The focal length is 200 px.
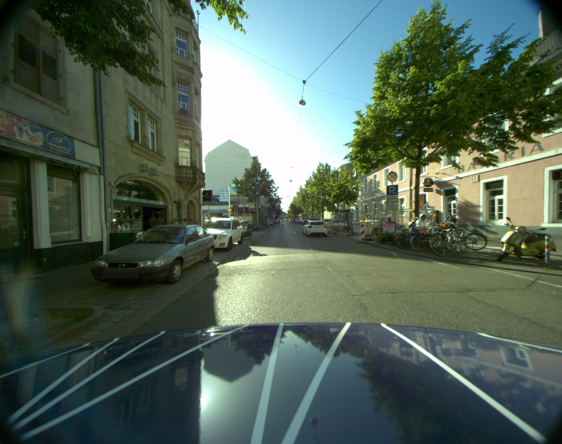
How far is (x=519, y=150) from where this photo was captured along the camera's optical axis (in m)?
10.3

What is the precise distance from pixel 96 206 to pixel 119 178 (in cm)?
170

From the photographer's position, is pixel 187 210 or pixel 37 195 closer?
pixel 37 195

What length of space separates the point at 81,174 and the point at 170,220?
19.8 feet

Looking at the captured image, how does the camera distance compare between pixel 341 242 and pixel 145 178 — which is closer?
pixel 145 178

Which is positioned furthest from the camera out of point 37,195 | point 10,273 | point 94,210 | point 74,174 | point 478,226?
point 478,226

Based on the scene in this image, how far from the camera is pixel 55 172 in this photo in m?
6.45

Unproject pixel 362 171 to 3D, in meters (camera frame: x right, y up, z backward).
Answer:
(4.65, 3.03, -11.39)

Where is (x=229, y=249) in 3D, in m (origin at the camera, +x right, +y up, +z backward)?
(-2.63, -1.24, -9.86)

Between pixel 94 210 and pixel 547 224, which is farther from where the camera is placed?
pixel 547 224

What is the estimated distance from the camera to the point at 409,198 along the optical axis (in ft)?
63.8

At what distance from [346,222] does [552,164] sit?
58.1ft

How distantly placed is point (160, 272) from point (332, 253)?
691 centimetres

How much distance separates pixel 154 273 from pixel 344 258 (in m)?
6.40

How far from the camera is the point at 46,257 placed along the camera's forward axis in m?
5.76

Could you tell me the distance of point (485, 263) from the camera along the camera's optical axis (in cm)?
678

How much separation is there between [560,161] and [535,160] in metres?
0.86

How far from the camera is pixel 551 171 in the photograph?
911 centimetres

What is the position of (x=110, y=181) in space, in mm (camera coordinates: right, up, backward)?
(-6988, 1729, -8021)

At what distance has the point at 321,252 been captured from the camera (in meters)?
9.24

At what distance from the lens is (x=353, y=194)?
72.3 feet

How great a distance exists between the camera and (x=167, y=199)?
12.3 m

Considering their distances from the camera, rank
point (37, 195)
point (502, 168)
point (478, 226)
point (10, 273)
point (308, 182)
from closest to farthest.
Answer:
point (10, 273) < point (37, 195) < point (502, 168) < point (478, 226) < point (308, 182)
